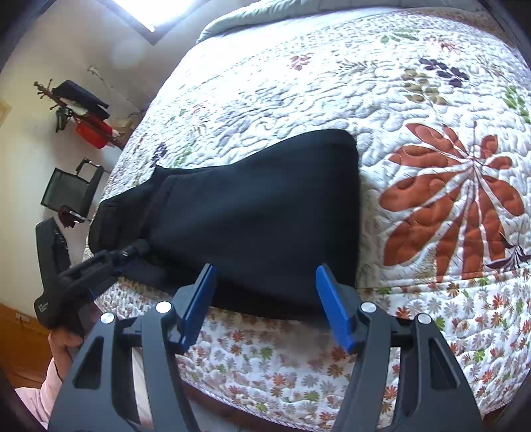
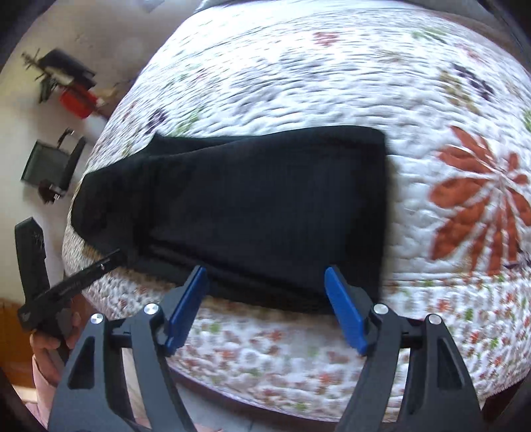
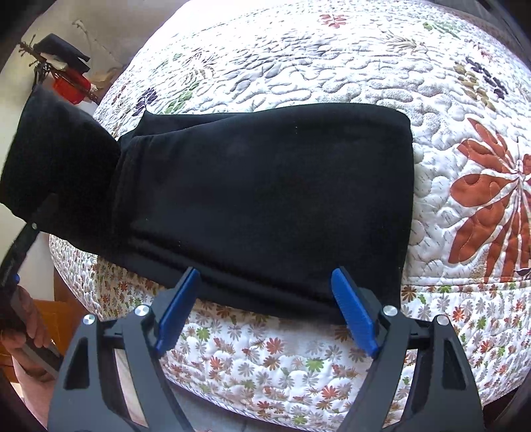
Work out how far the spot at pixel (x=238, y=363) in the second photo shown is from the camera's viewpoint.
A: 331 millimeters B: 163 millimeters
B
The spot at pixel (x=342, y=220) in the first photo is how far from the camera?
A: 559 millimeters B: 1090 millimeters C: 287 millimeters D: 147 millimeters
D
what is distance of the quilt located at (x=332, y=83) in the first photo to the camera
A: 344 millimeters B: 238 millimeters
B
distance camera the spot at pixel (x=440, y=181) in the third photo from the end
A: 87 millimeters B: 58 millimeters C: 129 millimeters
C
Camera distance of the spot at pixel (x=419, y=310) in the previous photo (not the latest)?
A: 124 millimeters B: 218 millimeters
A
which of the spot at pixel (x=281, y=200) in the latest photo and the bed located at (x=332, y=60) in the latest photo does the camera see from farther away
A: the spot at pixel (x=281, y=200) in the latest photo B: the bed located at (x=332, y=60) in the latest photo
B
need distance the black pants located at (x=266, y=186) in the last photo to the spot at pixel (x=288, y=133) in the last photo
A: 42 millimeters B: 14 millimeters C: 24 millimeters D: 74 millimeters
A
